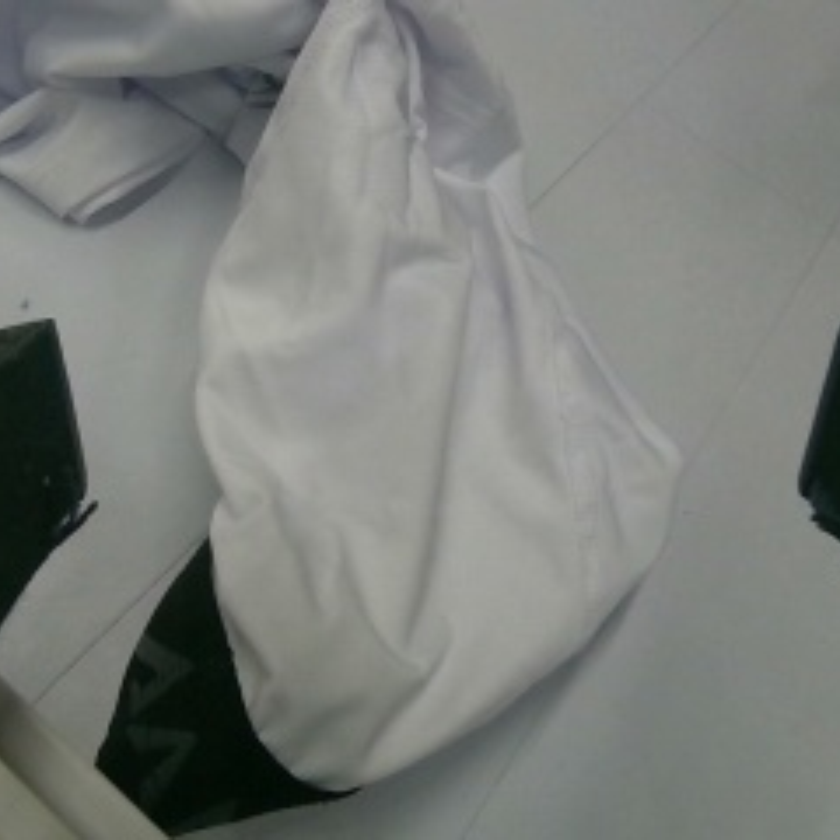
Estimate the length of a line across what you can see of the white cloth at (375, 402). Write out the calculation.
Actual span ~ 14.1 cm
Opposite edges: (257, 152), (514, 693)
Span in the image = sqrt((514 - 257)**2 + (693 - 152)**2) = 599 px
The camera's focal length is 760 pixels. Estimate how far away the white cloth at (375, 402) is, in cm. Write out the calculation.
Distance from the camera = focal length * actual span / span in the image = 760 * 14.1 / 599 = 17.9 cm
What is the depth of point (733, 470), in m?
0.23
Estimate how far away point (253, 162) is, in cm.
19.6
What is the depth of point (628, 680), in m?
0.20
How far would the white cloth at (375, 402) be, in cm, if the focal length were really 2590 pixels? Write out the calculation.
Distance from the camera = focal length * actual span / span in the image = 2590 * 14.1 / 599 = 61.0 cm
